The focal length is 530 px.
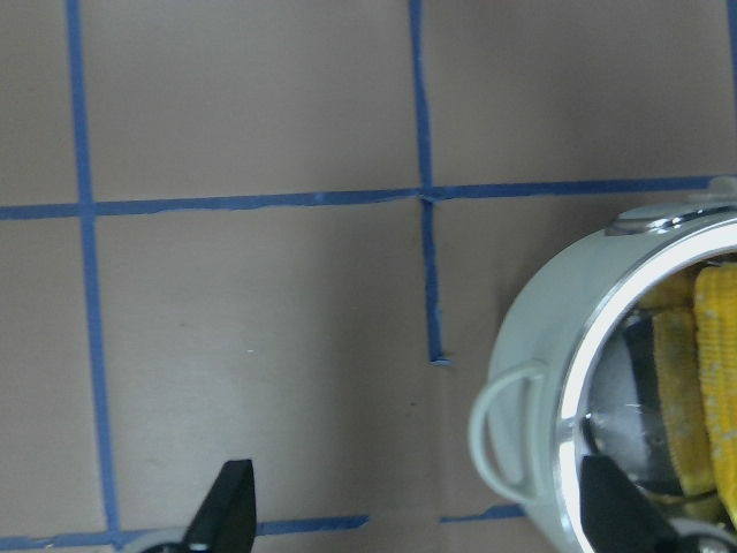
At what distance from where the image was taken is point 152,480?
38.8 cm

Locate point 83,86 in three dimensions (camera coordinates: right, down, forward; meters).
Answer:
(-0.207, -0.138, 0.382)

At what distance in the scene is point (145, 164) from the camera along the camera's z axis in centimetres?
38.4

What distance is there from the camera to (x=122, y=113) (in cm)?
38.3

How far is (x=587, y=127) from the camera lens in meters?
0.40

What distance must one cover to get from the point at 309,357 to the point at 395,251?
10.0 cm

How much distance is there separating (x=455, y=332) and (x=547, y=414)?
0.437 feet

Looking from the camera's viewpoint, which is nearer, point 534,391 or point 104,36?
point 534,391

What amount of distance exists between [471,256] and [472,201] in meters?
0.04

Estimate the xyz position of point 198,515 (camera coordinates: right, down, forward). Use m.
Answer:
(-0.038, 0.052, 0.117)

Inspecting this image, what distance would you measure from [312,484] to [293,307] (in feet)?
0.43

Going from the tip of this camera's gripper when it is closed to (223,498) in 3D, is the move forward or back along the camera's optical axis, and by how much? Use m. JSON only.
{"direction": "back", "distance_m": 0.037}

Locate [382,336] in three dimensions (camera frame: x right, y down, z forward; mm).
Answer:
(8, 43, 391)

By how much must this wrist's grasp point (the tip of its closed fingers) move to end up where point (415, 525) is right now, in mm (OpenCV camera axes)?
(20, 125, 234)

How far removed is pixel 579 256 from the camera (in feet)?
1.08

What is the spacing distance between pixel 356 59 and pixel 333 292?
0.17 m

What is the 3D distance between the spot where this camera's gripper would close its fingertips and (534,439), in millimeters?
141

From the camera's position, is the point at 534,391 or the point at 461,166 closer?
the point at 534,391

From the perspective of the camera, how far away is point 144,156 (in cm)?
38.4

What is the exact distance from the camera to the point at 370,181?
39.0 centimetres

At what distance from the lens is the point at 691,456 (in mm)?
367

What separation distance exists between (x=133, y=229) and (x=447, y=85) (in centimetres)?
25.1

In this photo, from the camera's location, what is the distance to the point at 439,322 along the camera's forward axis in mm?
393

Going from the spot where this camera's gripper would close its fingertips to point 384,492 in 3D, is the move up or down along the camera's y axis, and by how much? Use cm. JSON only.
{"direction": "down", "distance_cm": 10.0}
